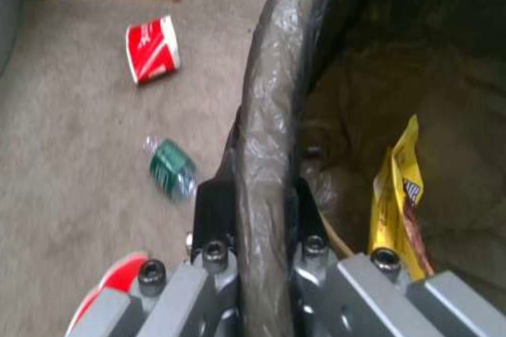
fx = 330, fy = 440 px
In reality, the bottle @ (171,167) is 6.9 cm wide.
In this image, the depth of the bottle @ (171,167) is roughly 54.0 cm.
